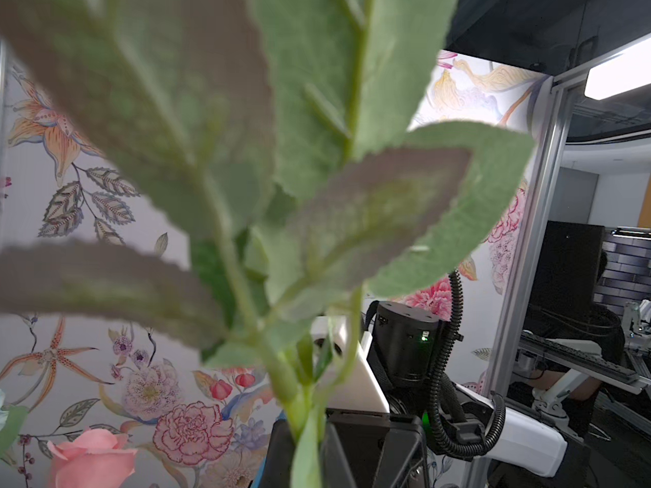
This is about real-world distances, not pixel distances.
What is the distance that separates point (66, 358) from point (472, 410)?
2.379ft

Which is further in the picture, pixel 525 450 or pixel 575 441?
pixel 575 441

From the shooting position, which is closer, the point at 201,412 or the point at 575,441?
the point at 575,441

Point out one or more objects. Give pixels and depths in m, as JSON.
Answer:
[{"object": "pink rose", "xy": [89, 468], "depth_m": 0.224}, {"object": "leafy green stem", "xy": [301, 413], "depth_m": 0.079}]

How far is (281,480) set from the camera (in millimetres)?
71

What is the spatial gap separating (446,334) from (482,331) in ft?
1.673

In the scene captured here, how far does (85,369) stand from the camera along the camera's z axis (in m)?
0.656

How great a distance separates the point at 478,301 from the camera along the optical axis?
0.745 metres

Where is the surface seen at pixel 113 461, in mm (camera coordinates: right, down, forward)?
(-149, 142, 231)

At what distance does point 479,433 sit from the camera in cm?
33.3

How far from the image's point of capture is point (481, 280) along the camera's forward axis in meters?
0.742

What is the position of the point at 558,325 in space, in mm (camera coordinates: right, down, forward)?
(509, 168, 783)

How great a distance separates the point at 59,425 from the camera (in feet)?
2.161

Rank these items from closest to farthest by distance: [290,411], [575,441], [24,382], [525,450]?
[290,411] < [525,450] < [575,441] < [24,382]

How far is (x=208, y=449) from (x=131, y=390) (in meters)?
0.196

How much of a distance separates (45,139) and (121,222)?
19.1cm

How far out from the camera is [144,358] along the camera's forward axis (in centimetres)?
66.9

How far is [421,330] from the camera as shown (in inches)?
11.92
